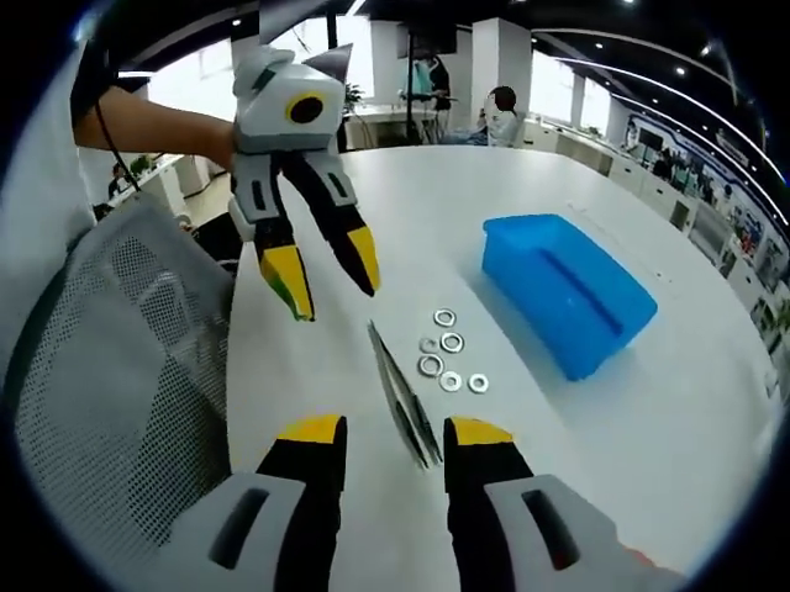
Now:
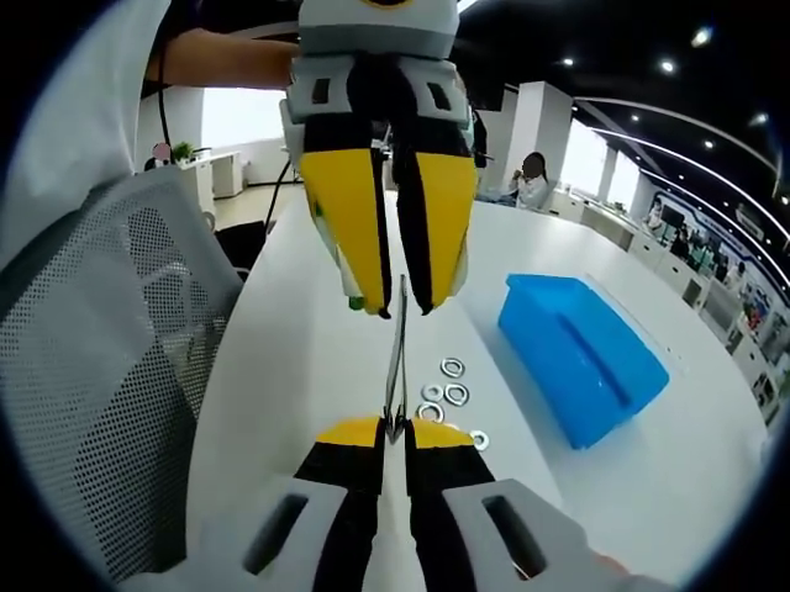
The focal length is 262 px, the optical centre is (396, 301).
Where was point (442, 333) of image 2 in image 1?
[427, 285]
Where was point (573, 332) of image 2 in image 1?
[558, 266]
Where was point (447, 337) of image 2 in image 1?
[435, 289]
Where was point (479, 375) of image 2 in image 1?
[471, 322]
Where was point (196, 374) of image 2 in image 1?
[209, 374]
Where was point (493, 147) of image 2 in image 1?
[455, 88]
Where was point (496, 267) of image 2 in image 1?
[474, 210]
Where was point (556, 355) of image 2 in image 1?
[541, 294]
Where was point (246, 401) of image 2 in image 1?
[262, 391]
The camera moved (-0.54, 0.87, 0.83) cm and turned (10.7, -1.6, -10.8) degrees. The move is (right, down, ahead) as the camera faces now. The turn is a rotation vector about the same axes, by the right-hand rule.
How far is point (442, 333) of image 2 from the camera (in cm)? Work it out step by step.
Same point in image 1: (427, 285)
Lens distortion: small
With the camera's turn undone = (427, 285) rotated by (-10.7, 1.6, 10.8) degrees = (433, 341)
Disparity in x = 433 − 442 = -9 px, too small to triangulate
Depth ≈ 23.1 cm
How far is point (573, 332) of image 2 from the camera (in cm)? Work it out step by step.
Same point in image 1: (558, 266)
Lens distortion: too large to triangulate
Depth ≈ 24.9 cm
